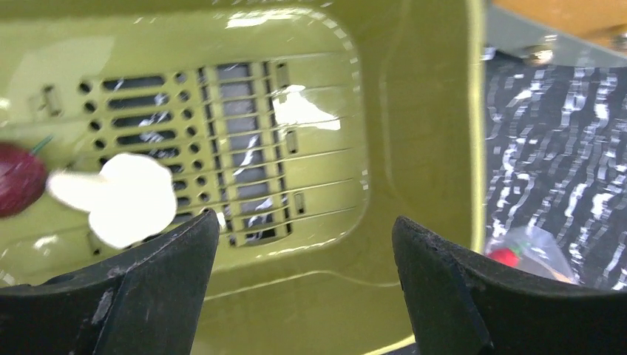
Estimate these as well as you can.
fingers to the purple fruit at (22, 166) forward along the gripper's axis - 2.8in.
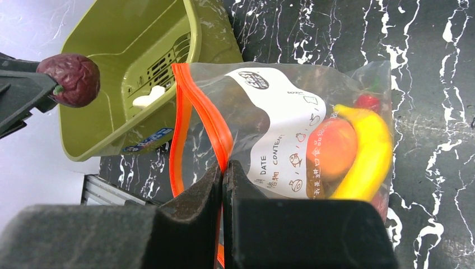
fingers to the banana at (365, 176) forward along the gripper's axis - 1.6in.
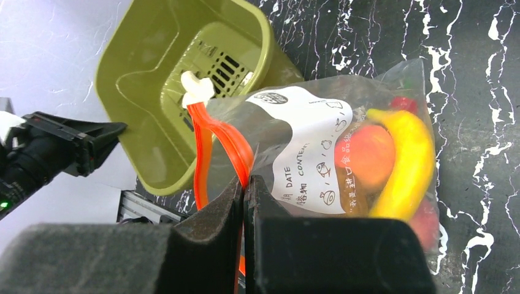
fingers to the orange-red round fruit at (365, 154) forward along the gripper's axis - 2.6in.
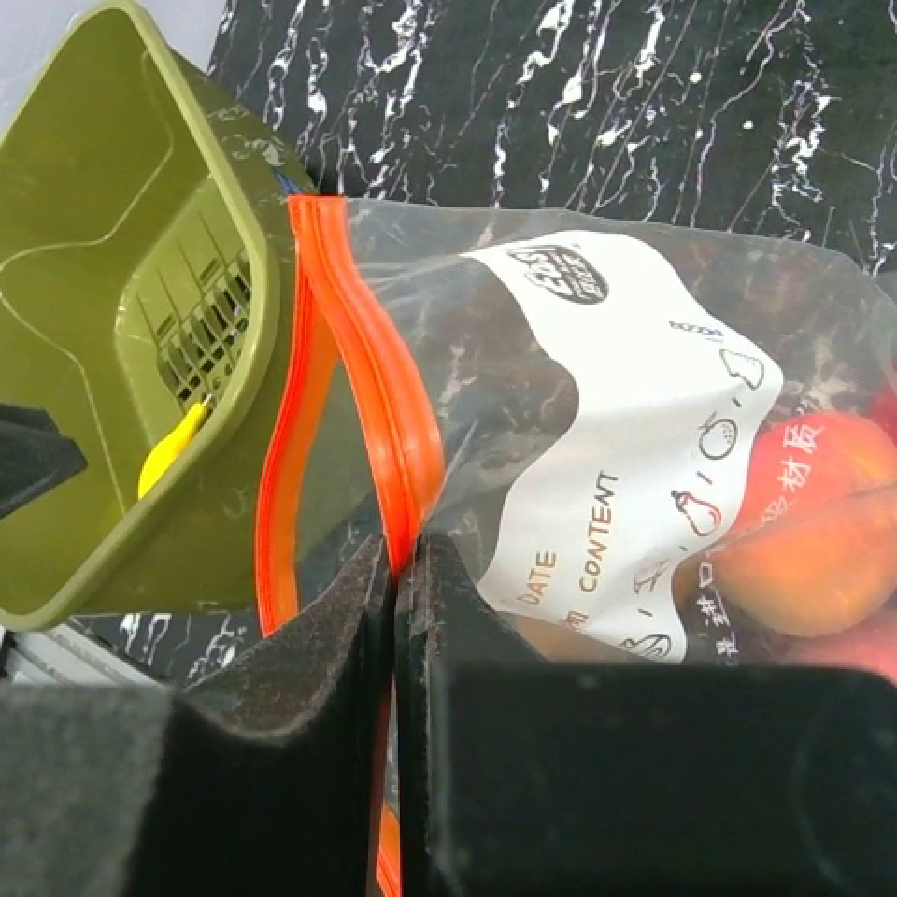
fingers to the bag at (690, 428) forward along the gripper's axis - 1.2in.
